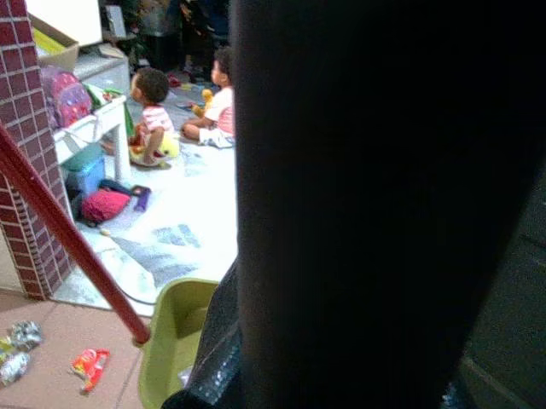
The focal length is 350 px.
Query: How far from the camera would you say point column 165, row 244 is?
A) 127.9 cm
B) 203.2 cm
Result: A
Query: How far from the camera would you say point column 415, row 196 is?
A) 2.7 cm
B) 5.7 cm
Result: B
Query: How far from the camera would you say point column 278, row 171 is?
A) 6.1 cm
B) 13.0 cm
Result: A
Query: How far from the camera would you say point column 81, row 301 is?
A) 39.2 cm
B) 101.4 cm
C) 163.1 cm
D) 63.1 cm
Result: B
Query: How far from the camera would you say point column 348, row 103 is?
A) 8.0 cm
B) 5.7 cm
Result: B
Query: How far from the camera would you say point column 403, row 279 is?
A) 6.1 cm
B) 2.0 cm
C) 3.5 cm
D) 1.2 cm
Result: A
